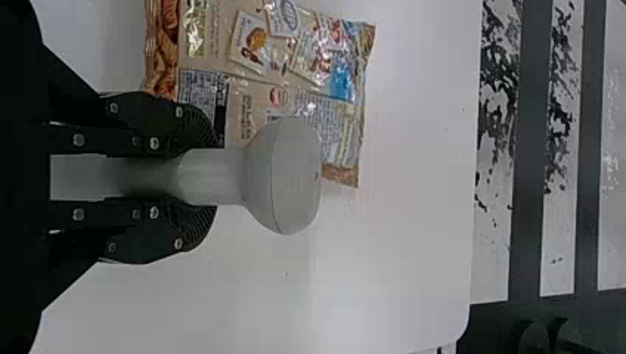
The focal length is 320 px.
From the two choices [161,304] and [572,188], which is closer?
[161,304]

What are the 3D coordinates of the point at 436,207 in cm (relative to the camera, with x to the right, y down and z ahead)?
(15.4, 4.1, 41.6)

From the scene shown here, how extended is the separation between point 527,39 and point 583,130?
0.834 meters

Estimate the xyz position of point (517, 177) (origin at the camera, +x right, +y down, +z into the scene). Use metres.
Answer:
(1.129, 0.012, 1.804)

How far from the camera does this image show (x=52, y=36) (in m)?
0.228

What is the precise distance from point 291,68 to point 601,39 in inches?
122.05

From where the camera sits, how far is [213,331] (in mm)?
279

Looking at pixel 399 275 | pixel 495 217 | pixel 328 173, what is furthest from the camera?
pixel 495 217

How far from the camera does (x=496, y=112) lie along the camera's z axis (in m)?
1.718

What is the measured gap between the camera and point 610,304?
2.319m

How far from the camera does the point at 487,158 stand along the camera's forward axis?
1.673 meters

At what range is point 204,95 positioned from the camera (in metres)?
0.227

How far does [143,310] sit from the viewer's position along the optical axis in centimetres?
25.4

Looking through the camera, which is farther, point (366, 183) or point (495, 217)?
point (495, 217)

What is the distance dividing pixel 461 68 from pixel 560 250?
214.3 centimetres

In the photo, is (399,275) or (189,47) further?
(399,275)

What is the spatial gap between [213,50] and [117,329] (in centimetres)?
22.4

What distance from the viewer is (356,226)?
0.354 m

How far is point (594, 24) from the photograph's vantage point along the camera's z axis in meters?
2.288

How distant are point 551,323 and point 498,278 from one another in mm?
639

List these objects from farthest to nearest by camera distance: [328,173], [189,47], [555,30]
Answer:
1. [555,30]
2. [328,173]
3. [189,47]

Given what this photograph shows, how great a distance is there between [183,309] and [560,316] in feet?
8.200

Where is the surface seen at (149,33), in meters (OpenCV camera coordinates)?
(-0.121, -0.102, 0.228)
